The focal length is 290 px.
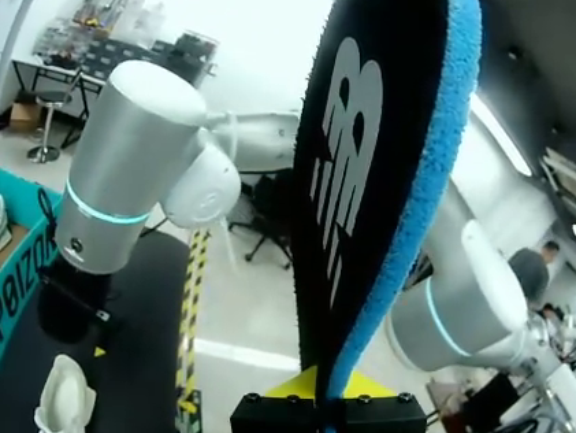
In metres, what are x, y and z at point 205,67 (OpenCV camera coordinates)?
(-0.786, -1.370, 2.338)

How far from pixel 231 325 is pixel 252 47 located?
97.44 inches

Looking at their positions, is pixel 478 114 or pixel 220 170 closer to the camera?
pixel 220 170

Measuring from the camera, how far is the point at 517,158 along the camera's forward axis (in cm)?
308.9

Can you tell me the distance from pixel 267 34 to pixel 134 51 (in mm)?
1267

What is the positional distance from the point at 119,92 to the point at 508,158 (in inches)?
191.43

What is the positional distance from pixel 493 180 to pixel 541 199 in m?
1.235

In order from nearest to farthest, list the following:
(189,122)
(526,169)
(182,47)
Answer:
(189,122), (182,47), (526,169)

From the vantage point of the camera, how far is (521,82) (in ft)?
7.811

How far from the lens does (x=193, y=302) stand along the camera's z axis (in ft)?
5.572

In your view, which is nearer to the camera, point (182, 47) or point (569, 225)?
point (182, 47)

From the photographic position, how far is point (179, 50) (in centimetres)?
210.3

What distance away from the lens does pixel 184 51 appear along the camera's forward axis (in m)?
2.111

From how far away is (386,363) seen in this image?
2060 millimetres

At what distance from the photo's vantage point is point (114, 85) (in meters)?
0.166

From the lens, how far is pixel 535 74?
2.159 meters

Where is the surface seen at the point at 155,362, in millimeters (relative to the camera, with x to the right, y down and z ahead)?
(-302, 299, 525)

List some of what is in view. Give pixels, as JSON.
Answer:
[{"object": "insole", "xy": [372, 155]}]
